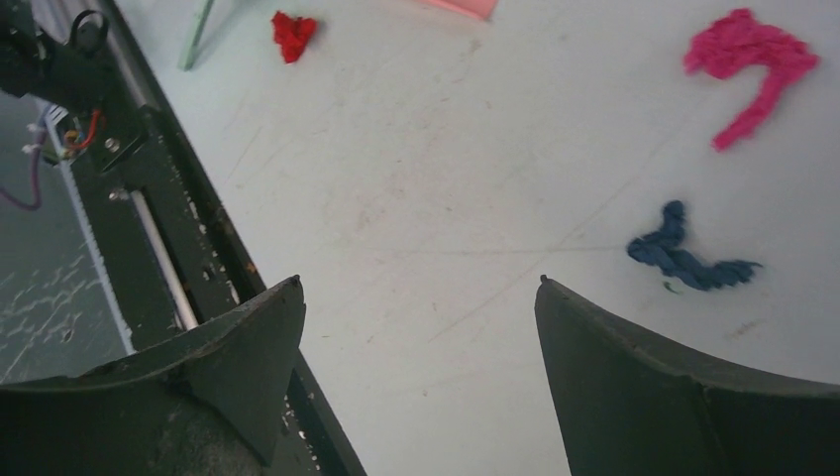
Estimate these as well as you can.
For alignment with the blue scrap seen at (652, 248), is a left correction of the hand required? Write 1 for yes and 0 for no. 0
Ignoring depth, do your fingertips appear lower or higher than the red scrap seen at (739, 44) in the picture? In the picture, the fingertips appear lower than the red scrap seen at (739, 44).
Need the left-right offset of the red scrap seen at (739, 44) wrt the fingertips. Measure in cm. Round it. Roughly 21 cm to the right.
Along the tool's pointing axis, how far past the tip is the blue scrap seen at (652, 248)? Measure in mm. About 86 mm along the axis.
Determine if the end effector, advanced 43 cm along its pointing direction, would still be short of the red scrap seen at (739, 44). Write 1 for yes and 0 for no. 0
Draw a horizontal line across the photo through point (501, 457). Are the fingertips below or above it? In the photo, the fingertips are above point (501, 457).
